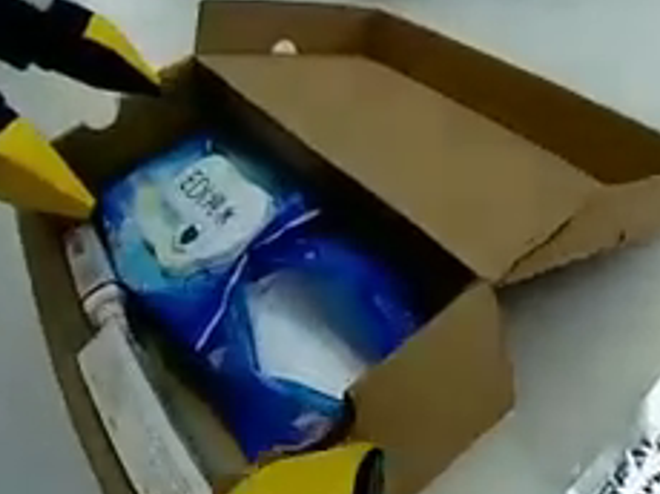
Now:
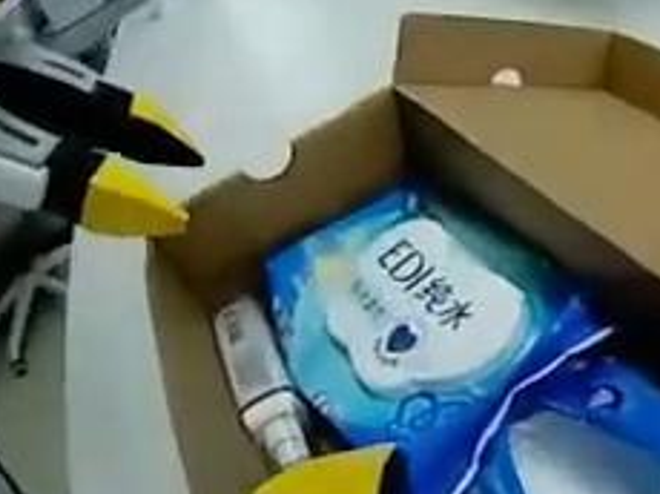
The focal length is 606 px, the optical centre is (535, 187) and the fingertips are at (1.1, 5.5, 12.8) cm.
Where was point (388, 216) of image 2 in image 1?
[191, 156]
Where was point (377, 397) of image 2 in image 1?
[172, 277]
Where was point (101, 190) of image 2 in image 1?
out of view
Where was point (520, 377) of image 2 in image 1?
[254, 243]
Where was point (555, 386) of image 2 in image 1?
[281, 250]
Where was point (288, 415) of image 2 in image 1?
[113, 299]
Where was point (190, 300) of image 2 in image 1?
[49, 232]
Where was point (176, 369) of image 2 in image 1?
[42, 285]
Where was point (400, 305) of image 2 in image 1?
[191, 214]
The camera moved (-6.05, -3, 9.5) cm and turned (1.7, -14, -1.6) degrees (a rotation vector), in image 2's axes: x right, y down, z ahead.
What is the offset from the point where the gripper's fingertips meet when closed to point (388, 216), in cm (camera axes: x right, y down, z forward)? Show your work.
Match in image 1: (191, 156)
Lens distortion: too large to triangulate
Depth ~ 31.2 cm
Right of the camera = (x - centre x) * depth / focal length = (388 - 535) * 31.2 / 606 = -7.6 cm
Down from the camera = (y - centre y) * depth / focal length = (216 - 187) * 31.2 / 606 = 1.5 cm
Offset = (right, down, depth) - fingertips = (-7.6, 1.5, 31.2) - (1.1, 5.5, 12.8) = (-8.7, -4.0, 18.4) cm
Between the fingers? no
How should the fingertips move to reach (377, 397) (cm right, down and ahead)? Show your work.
Match in image 1: (172, 277)
Lens distortion: noticeable, but triangulation still works here
Corrected for the turn = (172, 277) rotated by (-1.7, 14, 1.6) degrees = (347, 278)
Parallax in y = 278 - 397 = -119 px
Pixels from centre = 278 - 187 = 91 px
Depth = (focal length * move down - pixels from centre * move ahead) / parallax = (606 * (-3) - 91 * 9.5) / (-119) = (-1818 - 864.5) / (-119) = -2682.5 / (-119) = 22.5 cm
Right of the camera ~ -6.3 cm
Down from the camera ~ 8.4 cm
Offset = (right, down, depth) - fingertips = (-6.3, 8.4, 22.5) - (1.1, 5.5, 12.8) = (-7.4, 2.9, 9.7) cm
Between the fingers? no
